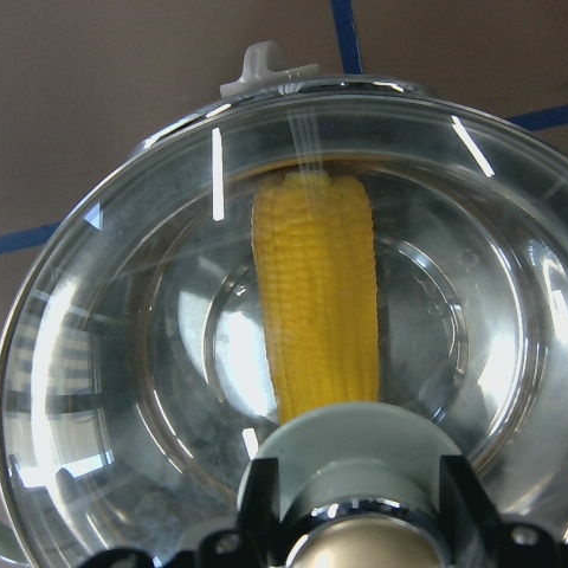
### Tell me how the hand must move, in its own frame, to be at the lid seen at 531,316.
Right by 0.088 meters, then up by 0.034 meters, then forward by 0.100 meters.

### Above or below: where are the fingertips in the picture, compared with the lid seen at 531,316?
Below.

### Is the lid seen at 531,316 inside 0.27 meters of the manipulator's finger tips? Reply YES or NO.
YES.

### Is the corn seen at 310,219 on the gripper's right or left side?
left

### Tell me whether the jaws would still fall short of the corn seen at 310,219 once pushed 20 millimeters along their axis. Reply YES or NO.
YES.

